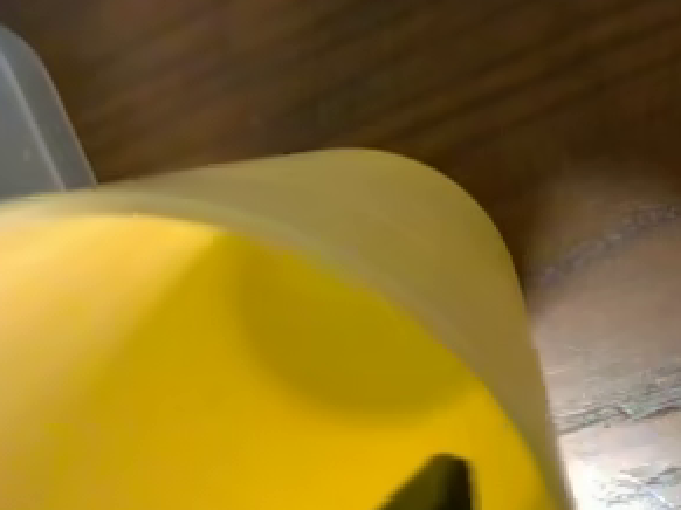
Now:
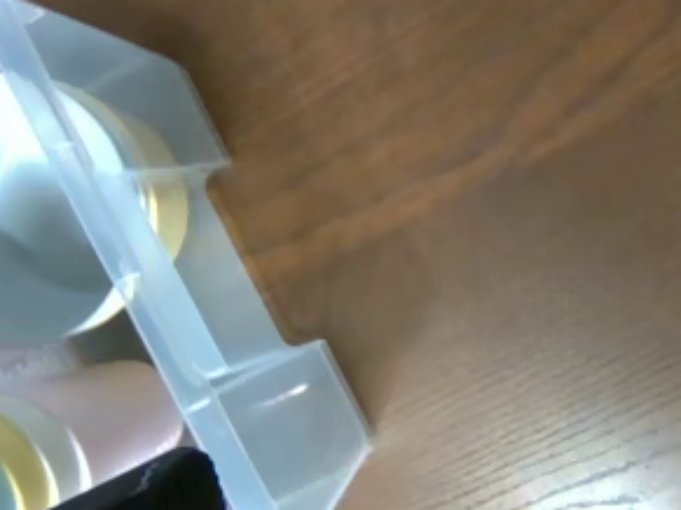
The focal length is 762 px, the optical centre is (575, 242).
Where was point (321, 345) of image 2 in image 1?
out of view
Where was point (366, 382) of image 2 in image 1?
out of view
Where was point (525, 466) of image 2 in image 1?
out of view
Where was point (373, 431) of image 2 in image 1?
out of view
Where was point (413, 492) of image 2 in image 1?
out of view
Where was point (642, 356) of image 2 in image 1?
out of view
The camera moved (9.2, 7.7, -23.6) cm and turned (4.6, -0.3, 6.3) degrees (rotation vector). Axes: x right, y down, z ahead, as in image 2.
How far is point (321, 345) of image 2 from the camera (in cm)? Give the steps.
Same point in image 1: out of view, so can't triangulate
Depth by eye ≈ 39.5 cm
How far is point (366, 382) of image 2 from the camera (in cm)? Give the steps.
Same point in image 1: out of view, so can't triangulate
Depth by eye ≈ 39.8 cm
